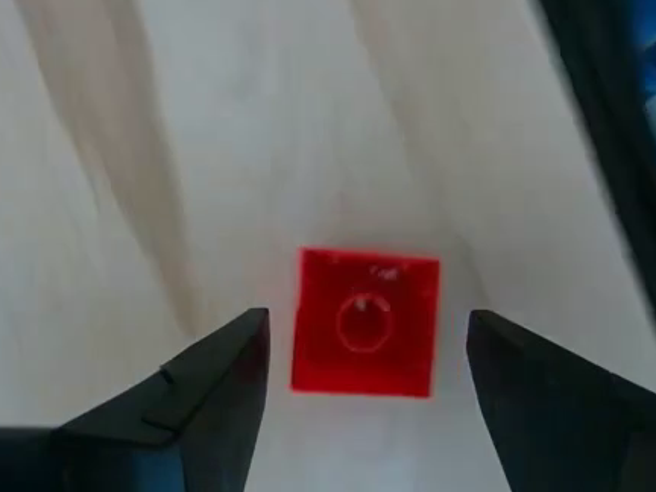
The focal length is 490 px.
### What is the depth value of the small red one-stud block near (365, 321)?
About 11.2 cm.

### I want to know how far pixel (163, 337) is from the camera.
Looks like 12.9 cm.

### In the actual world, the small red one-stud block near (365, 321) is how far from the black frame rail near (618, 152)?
About 9.5 cm, straight-line.

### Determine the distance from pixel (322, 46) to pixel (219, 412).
It comes to 10.3 cm.

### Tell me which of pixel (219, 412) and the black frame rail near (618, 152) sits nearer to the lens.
That's pixel (219, 412).

